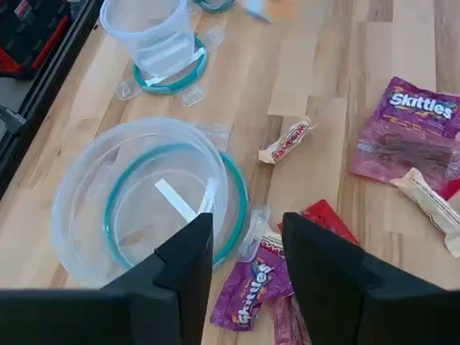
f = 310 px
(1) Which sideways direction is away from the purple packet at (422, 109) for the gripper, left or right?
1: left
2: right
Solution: 1
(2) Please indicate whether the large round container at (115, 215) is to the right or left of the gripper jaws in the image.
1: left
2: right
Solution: 1
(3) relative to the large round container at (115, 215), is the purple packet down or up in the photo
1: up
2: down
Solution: 1
